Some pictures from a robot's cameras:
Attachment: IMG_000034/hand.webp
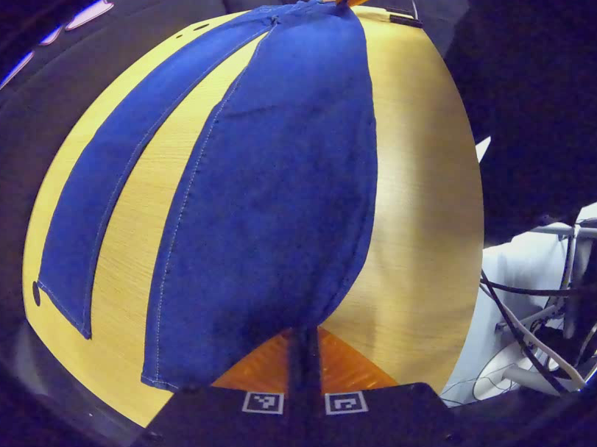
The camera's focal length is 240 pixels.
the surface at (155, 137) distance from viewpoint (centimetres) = 23.5
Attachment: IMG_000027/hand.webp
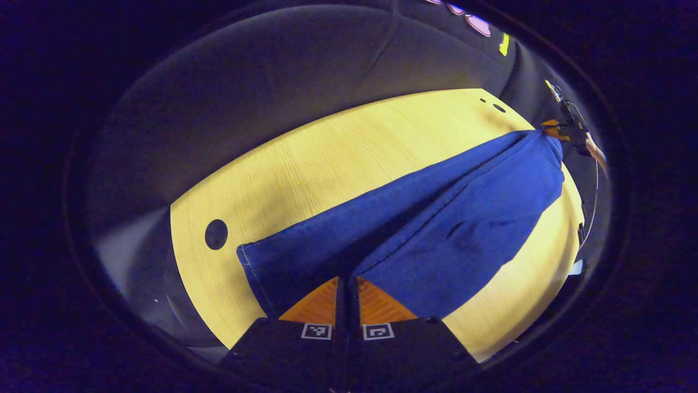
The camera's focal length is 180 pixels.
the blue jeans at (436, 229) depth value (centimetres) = 18.7
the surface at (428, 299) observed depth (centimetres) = 15.1
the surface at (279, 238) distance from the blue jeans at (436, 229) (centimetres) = 18.4
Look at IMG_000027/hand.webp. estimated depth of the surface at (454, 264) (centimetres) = 16.9
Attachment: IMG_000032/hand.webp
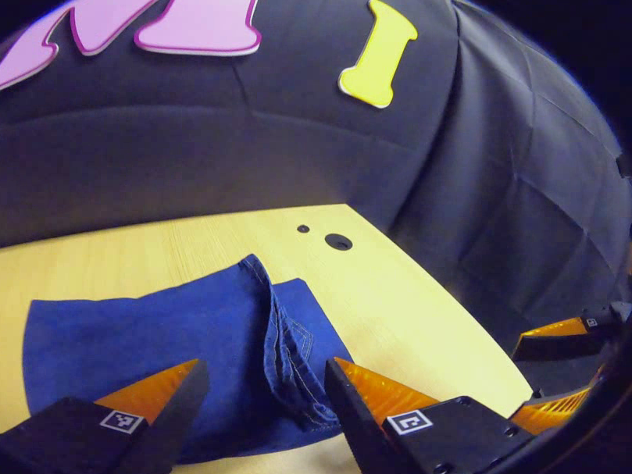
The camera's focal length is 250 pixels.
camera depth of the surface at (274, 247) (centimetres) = 37.8
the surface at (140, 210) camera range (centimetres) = 29.2
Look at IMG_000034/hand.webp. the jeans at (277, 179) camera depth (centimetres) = 18.1
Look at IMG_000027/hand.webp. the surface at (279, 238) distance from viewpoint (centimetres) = 18.3
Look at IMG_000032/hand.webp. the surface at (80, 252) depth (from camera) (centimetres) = 23.1
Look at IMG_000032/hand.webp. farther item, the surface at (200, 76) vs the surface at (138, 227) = surface at (138, 227)
